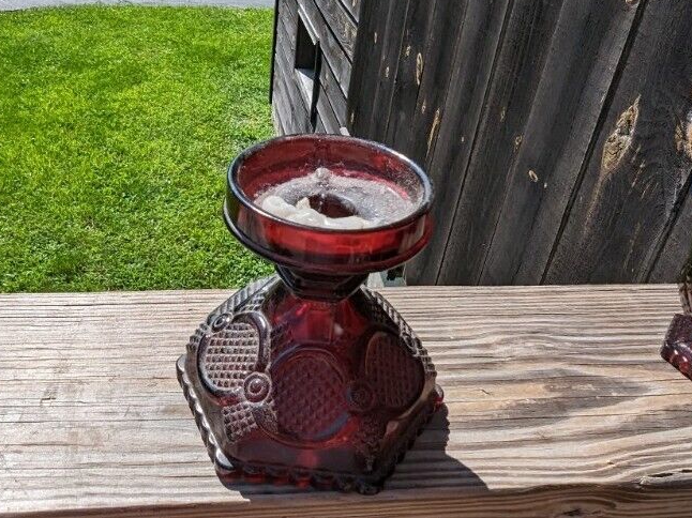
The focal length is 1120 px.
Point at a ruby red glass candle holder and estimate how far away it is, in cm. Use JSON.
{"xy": [313, 331], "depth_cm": 41.8}
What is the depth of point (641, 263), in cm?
57.8
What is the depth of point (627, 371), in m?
0.462
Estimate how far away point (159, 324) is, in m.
0.451
